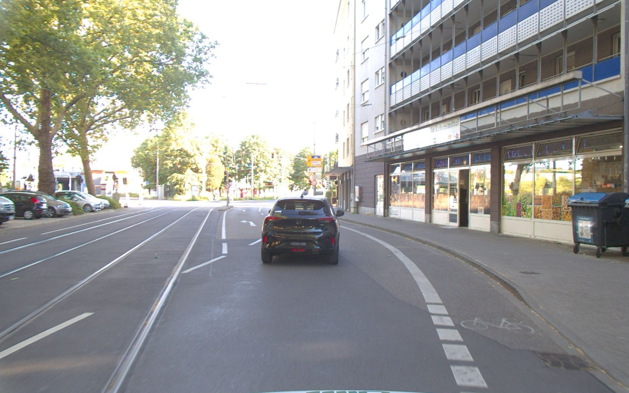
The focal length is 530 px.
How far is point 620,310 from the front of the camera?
23.2 ft

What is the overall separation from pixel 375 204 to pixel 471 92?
11076 millimetres

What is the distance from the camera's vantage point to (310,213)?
10962 millimetres

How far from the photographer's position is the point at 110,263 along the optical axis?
11.7m

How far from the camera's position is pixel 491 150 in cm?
2019

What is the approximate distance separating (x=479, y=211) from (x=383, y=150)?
41.1 feet

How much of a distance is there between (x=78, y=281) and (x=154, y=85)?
34.0 metres

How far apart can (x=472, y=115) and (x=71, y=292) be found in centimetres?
1685

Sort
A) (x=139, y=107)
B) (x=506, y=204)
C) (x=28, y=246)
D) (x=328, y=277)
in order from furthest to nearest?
1. (x=139, y=107)
2. (x=506, y=204)
3. (x=28, y=246)
4. (x=328, y=277)

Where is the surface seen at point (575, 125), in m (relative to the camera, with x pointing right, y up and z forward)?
(7.06, 1.83, 14.32)

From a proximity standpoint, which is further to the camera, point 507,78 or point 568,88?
point 507,78

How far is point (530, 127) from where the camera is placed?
47.9 feet

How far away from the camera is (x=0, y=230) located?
913 inches

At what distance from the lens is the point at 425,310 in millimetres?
7283

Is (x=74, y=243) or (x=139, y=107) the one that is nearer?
(x=74, y=243)

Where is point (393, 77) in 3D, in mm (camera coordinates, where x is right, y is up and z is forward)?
(4713, 6733, 31515)

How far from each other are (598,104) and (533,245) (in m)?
3.99

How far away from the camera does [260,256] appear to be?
13.1 m

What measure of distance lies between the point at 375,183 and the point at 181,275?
25225 millimetres

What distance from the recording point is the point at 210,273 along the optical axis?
10354 millimetres

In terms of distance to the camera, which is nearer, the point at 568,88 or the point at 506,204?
the point at 568,88

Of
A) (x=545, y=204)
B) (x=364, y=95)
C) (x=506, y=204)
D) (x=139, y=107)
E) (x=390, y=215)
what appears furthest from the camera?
(x=139, y=107)

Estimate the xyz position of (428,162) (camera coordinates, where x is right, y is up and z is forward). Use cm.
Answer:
(547, 158, 2541)
